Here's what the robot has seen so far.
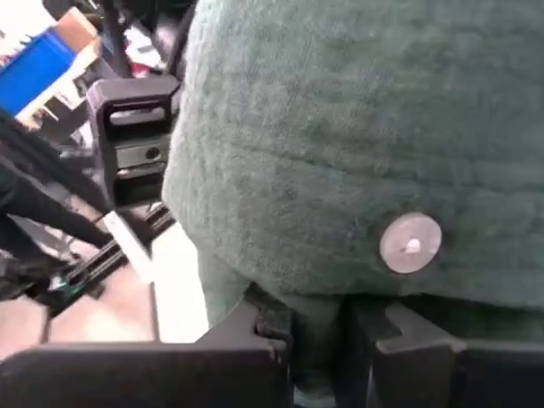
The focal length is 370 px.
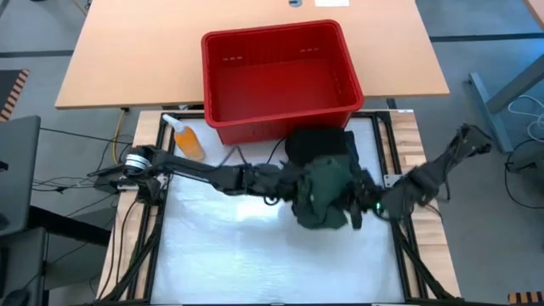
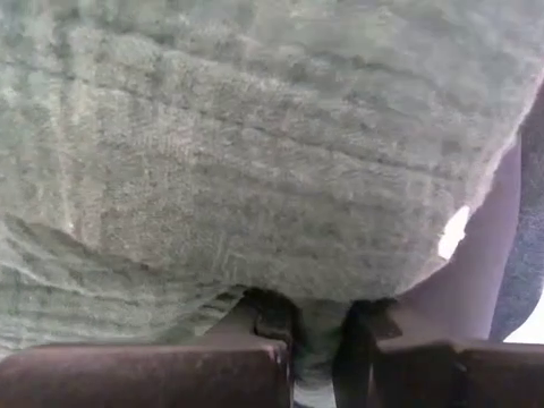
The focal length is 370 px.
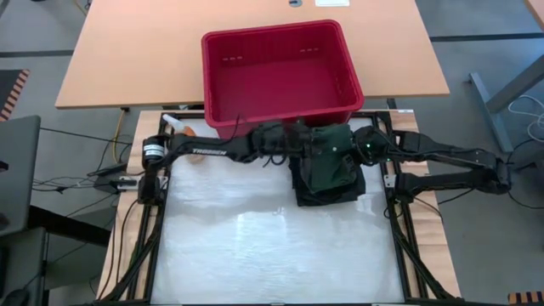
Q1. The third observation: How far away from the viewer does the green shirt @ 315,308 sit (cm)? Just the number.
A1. 8.0

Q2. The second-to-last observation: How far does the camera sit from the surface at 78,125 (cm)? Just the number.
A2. 7.3

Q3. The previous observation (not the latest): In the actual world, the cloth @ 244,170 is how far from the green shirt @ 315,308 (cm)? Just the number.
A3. 3.4

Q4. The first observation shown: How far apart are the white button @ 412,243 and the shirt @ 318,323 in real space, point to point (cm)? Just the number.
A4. 2.6

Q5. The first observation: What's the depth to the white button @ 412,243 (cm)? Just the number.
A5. 7.5

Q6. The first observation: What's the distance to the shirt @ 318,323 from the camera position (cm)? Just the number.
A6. 7.9

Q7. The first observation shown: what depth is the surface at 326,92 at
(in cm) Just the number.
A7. 7.1

